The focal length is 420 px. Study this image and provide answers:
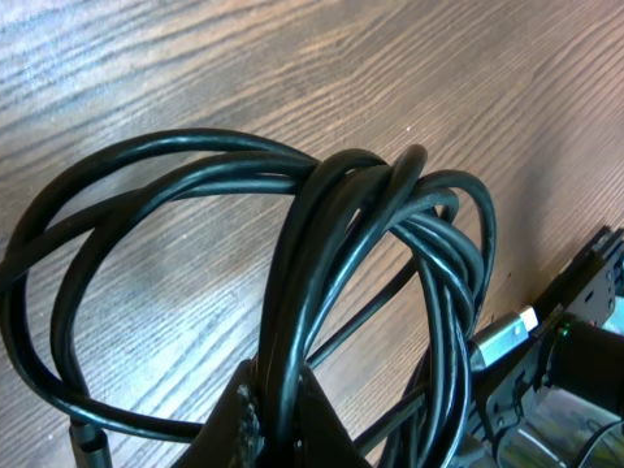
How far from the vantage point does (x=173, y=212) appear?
7.85 inches

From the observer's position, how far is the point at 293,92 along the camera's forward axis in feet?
0.730

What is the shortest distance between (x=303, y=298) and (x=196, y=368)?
0.546 feet

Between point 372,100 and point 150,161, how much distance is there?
0.136 metres

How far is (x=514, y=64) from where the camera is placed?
322mm

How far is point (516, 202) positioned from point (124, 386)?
0.324 m

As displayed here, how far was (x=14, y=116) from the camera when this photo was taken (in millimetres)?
156

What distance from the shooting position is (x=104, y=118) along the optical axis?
17.4 cm

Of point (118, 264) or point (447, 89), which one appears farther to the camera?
point (447, 89)

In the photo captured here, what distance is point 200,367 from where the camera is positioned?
22.6cm

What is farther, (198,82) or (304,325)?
(198,82)

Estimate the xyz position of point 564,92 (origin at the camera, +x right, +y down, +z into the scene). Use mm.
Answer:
(212, -119, 368)

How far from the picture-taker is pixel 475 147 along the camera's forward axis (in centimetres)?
31.6

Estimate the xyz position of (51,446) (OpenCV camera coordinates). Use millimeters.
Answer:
(-123, 100, 189)

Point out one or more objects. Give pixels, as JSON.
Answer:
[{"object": "cables", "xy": [360, 222]}, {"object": "silver plug", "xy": [505, 341]}]

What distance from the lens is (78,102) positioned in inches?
6.58

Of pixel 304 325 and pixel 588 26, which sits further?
pixel 588 26
